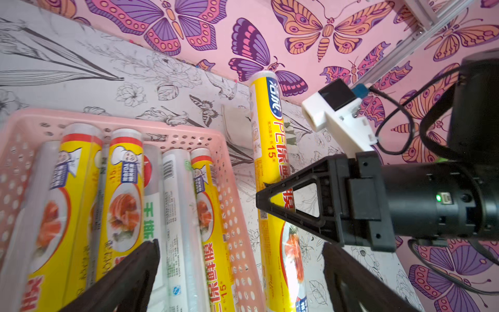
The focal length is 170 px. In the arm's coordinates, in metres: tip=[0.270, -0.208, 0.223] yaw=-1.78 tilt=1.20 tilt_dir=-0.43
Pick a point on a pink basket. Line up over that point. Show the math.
Pink basket: pixel (35, 126)
Spot straight below the gripper: (173, 279)
Offset right in the picture: about -0.191 m
Offset up in the picture: about 0.127 m
Picture right, in the arm's axes = (cos(yaw), sin(yaw)) = (cos(-1.78), sin(-1.78)) = (-0.208, -0.978)
Picture up, in the arm's axes = (-sin(yaw), cos(yaw)) = (0.978, -0.208)
Move = offset right * picture right + offset up * picture up = -0.191 * (-0.208, -0.978) + 0.127 * (0.978, -0.208) = (0.164, 0.160) m
Goal = tip + move = (0.270, -0.208) + (0.164, 0.160) = (0.434, -0.048) m
Length of the move = sqrt(0.164^2 + 0.160^2) = 0.229 m
Lined up before moving (within 0.02 m)? 0.229 >= 0.02, so no
